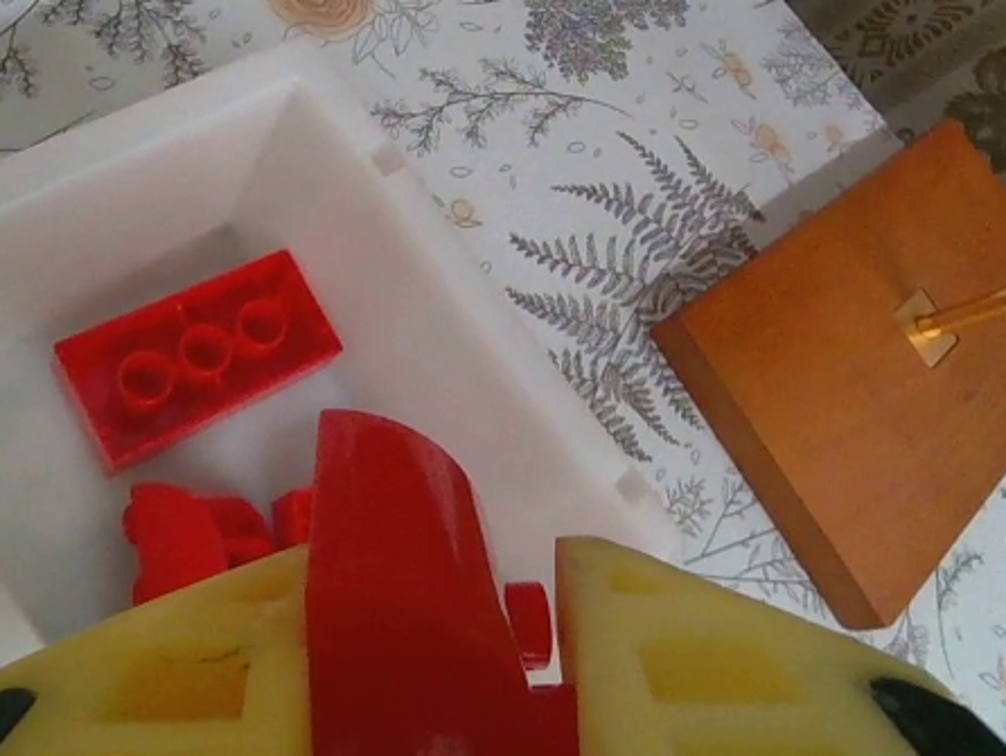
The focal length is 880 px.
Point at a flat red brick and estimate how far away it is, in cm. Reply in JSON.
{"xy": [197, 355], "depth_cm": 22.0}
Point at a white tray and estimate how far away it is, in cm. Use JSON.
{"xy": [449, 287], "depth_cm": 19.2}
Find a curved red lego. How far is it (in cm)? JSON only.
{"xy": [393, 581], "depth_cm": 7.1}
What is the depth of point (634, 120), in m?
0.344
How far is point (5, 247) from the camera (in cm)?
16.6
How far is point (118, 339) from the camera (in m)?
0.210
